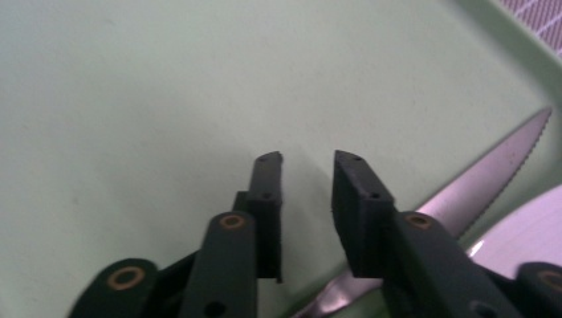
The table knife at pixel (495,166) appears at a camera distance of 5 inches.
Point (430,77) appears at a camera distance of 5 inches.
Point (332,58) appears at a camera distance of 6 inches.
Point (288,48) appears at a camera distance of 6 inches.
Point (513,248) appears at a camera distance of 4 inches.
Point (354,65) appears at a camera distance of 6 inches.
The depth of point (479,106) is 5 inches.
